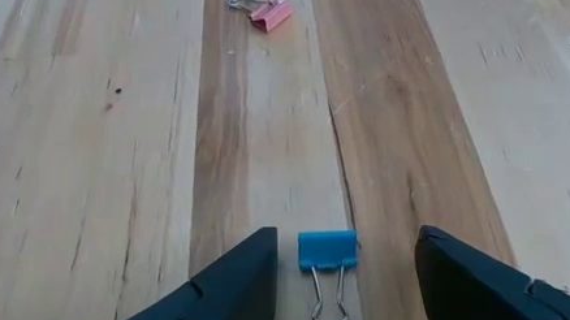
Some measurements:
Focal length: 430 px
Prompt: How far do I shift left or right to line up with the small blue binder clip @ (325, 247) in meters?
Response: 0.007m to the left

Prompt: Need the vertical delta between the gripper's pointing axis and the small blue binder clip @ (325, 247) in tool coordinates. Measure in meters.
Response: 0.004m down

